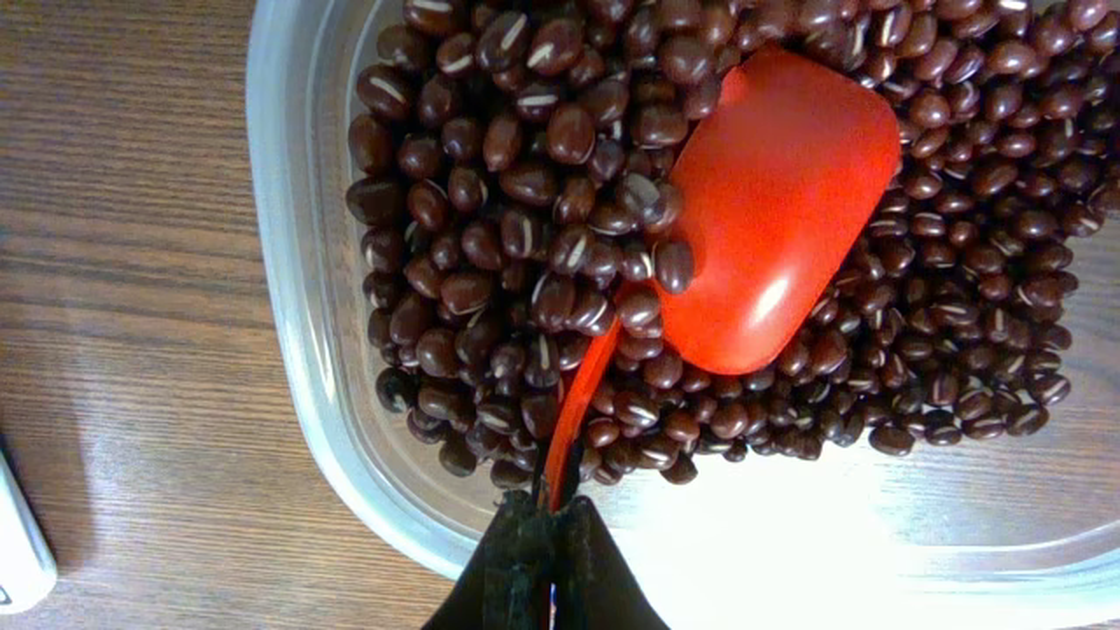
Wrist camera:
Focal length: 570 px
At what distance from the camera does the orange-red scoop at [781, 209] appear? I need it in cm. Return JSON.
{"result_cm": 9.5}
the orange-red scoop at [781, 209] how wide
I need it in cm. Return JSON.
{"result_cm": 3.5}
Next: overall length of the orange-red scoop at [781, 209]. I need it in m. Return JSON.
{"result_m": 0.055}
